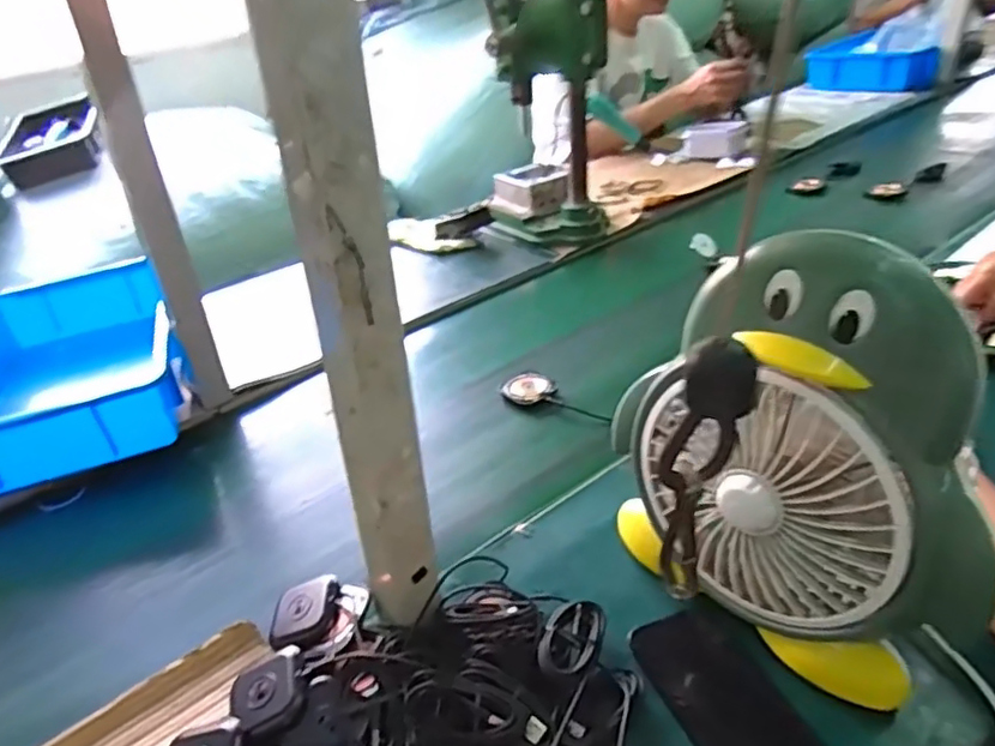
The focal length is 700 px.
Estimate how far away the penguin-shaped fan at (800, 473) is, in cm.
48.6
